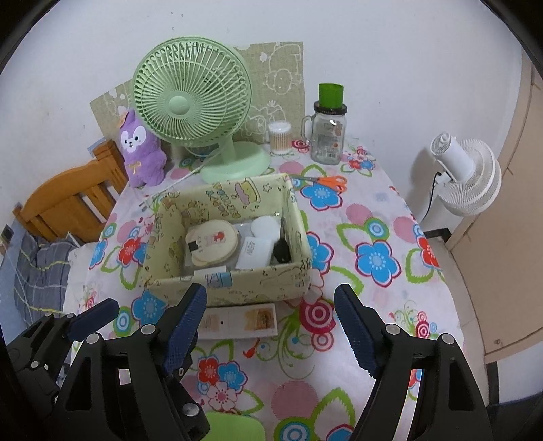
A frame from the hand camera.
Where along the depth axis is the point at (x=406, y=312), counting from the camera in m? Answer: 0.240
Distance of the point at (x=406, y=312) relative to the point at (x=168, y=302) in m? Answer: 0.336
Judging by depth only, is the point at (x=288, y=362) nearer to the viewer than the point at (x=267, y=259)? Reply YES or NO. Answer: YES
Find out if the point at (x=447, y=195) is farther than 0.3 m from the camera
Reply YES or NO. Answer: YES
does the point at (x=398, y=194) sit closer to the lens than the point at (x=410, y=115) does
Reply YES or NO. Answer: YES
